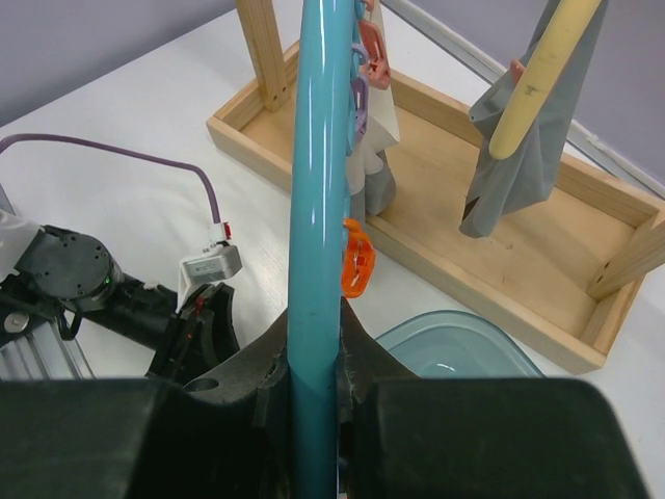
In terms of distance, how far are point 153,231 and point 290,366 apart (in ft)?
1.74

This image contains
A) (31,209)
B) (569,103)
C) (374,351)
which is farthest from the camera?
(31,209)

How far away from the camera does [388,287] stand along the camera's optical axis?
0.51m

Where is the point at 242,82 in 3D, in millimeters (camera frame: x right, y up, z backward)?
(-152, 279, -672)

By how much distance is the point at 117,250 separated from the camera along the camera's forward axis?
1.799 feet

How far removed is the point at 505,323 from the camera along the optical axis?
467 mm

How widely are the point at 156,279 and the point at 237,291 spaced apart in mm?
109

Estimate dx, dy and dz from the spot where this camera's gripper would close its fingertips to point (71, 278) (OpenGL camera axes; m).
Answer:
(-0.209, -0.002, -0.181)

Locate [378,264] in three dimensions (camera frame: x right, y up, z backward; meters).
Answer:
(0.056, -0.015, -0.525)

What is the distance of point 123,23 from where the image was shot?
67.7 cm

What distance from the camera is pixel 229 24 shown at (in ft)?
2.42

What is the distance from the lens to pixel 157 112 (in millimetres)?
652

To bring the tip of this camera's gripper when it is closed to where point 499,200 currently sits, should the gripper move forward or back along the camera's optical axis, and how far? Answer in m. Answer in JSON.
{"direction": "forward", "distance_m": 0.169}

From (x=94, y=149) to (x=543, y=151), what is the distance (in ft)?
2.03

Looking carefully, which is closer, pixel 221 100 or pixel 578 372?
pixel 578 372

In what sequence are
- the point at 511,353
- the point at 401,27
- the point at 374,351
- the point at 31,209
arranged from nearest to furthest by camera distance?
the point at 374,351, the point at 511,353, the point at 31,209, the point at 401,27

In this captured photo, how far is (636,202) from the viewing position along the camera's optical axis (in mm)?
499

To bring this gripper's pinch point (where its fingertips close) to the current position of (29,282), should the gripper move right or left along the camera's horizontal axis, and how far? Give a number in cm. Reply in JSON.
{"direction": "left", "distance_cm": 26.3}

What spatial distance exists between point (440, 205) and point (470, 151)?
0.342 feet

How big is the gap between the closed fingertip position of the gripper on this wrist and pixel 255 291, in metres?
0.38

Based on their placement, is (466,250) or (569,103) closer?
(569,103)

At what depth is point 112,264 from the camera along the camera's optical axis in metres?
0.35

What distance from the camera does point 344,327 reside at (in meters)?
0.11

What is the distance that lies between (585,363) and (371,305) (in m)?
0.24

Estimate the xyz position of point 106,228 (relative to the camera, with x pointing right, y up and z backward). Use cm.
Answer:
(-31.6, 3.4, -56.4)

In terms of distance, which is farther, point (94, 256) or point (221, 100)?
point (221, 100)

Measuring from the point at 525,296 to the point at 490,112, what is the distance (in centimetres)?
24.9
